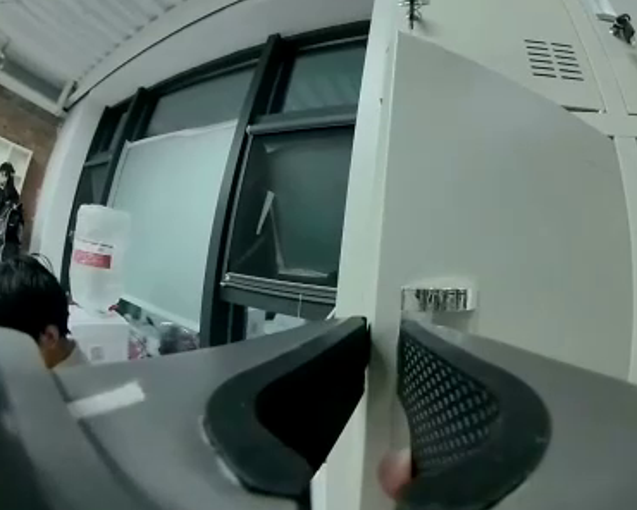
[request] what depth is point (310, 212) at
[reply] Close to 4.2 ft.
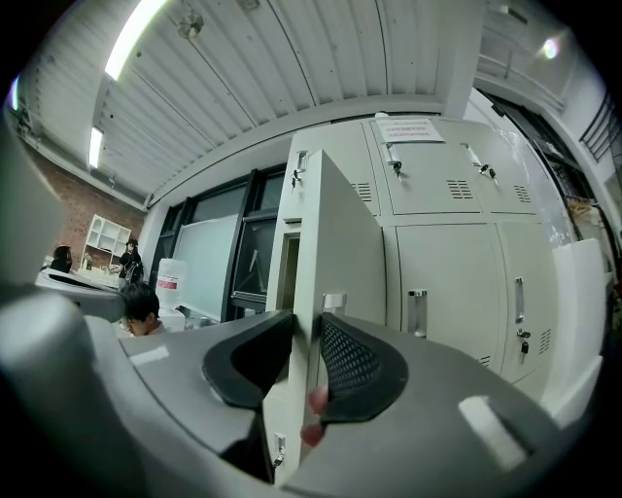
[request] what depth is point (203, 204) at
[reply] Close to 7.1 ft.
